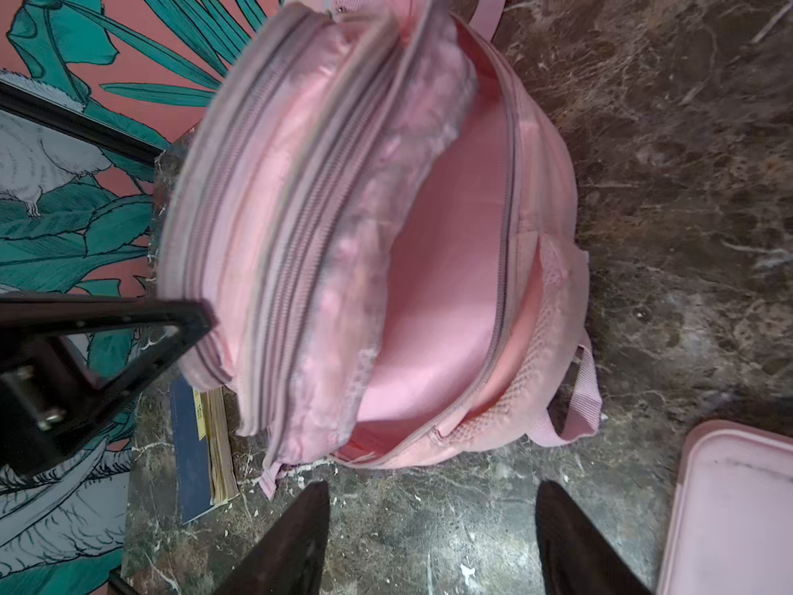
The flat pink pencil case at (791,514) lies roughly 0.16 meters from the fingertips.
